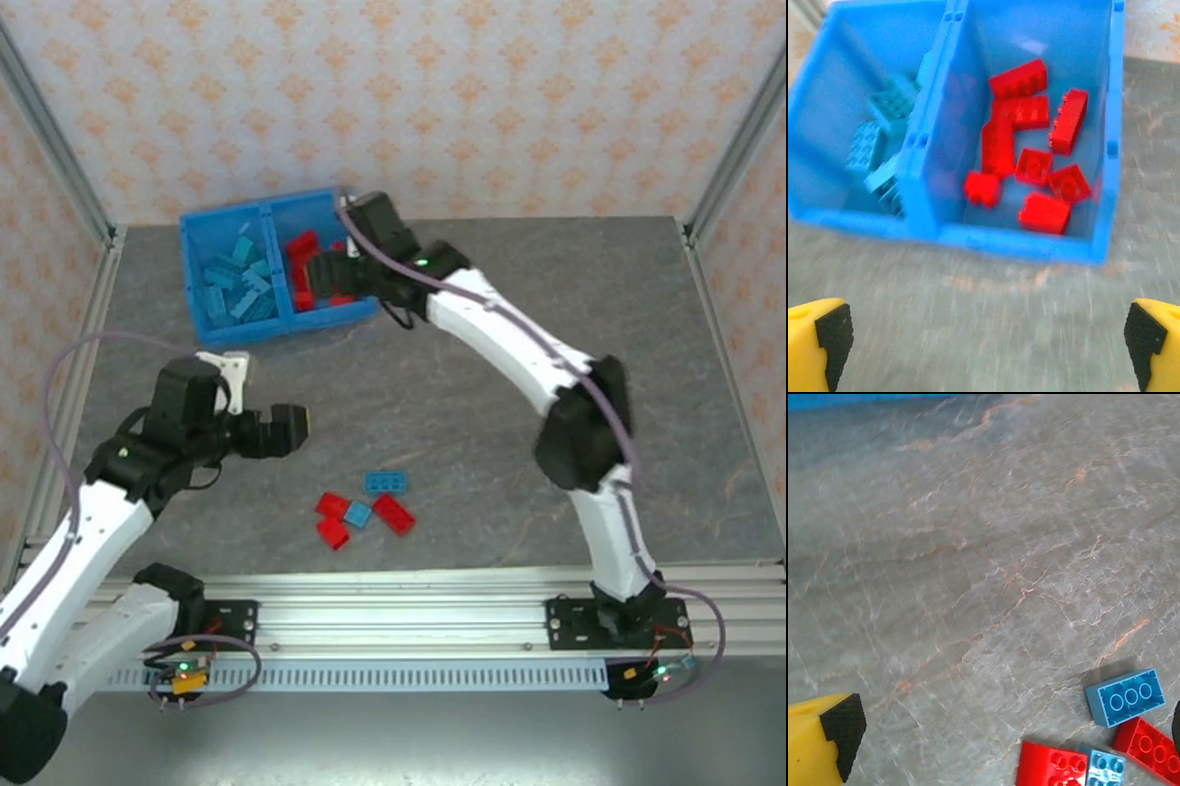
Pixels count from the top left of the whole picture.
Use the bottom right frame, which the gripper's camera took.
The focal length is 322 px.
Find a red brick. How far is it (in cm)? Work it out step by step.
Location: (1151, 747)
Endpoints: (1144, 767), (1165, 736)
Size in the image = √((1165 - 1144)² + (767 - 736)²) = 37 px
Actual size ≈ 3.2 cm
Depth = focal length × actual size / size in the image = 322 × 3.2 / 37 = 27.8 cm
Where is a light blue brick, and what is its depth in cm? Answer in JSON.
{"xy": [1127, 696], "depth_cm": 27.8}
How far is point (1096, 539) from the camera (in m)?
0.33
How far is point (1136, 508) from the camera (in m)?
0.36
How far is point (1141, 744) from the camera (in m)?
0.27
